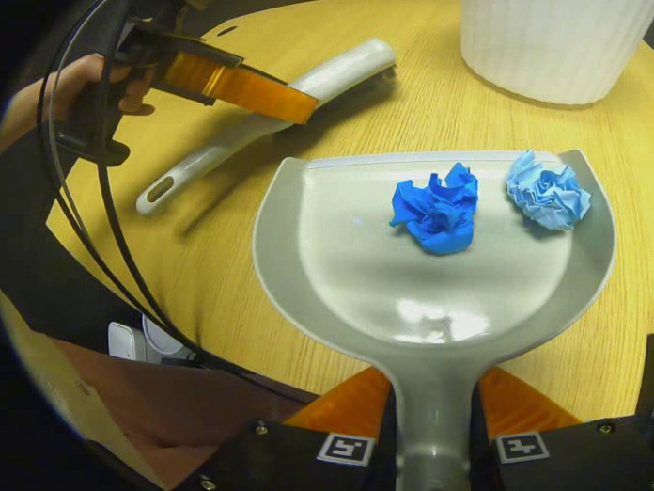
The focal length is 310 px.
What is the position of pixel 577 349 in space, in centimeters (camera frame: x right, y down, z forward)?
(15.5, 8.4, 13.6)

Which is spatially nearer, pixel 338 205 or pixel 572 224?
pixel 572 224

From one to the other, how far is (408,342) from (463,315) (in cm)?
3.5

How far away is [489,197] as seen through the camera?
6.54 inches

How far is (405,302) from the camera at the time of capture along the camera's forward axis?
0.16 meters

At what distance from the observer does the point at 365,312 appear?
0.17 metres

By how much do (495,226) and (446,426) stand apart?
131mm

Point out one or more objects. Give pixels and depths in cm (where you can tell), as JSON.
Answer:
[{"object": "smooth grey dustpan", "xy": [429, 279], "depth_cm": 16.4}, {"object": "ribbed white bin", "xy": [555, 6]}]

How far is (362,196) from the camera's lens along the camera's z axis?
20.1cm

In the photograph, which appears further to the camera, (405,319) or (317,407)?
(405,319)

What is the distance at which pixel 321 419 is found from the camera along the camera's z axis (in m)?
0.09

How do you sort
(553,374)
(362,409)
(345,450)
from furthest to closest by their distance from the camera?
(553,374)
(362,409)
(345,450)

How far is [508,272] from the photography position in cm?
14.6

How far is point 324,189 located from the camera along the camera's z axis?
21.3 cm

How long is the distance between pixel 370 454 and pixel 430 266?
0.13 m

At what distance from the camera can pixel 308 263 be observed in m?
0.19

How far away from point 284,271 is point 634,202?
27.6cm

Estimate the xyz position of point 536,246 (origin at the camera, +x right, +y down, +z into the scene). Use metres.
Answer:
(0.119, 0.002, 0.143)
